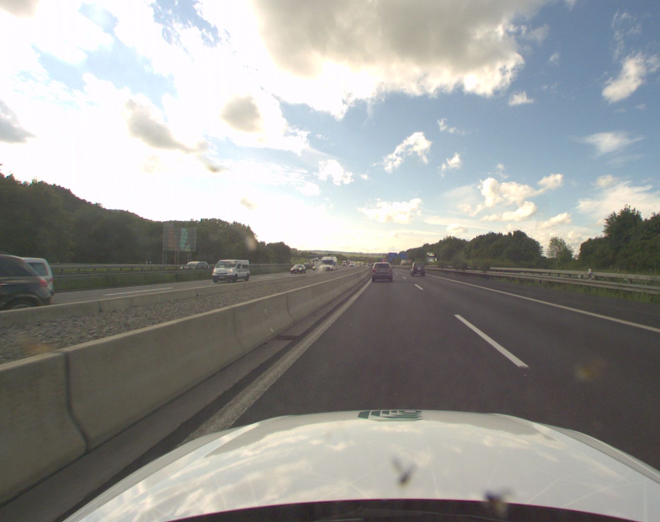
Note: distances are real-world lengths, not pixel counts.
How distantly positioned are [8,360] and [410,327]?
707cm

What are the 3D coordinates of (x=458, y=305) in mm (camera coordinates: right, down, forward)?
(4691, 1595, 13541)

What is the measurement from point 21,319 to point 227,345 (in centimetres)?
275

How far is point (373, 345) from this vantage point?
286 inches

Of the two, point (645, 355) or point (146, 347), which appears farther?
point (645, 355)

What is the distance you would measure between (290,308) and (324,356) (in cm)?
423

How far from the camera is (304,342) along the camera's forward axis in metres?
7.92

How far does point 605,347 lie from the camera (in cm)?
619

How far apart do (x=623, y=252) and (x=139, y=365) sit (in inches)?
2549

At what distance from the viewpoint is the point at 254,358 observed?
22.4ft

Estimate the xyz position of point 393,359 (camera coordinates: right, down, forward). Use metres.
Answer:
(1.07, 1.57, 6.24)

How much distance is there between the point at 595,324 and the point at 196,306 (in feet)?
29.8

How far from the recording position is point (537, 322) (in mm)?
9082

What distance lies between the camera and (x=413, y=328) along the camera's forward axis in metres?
9.10

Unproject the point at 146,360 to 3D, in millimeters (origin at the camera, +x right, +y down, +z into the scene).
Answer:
(-2004, 1099, 4720)

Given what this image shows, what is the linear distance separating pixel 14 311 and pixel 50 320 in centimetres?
55

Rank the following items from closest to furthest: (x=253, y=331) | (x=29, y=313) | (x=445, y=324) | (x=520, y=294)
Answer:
(x=29, y=313) < (x=253, y=331) < (x=445, y=324) < (x=520, y=294)

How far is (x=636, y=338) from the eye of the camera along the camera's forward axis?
684cm

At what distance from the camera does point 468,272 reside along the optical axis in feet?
157

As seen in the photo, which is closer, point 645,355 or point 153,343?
point 153,343

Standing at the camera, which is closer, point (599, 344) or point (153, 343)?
point (153, 343)

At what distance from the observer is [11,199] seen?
50.2 meters

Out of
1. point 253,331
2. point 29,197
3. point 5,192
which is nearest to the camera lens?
point 253,331
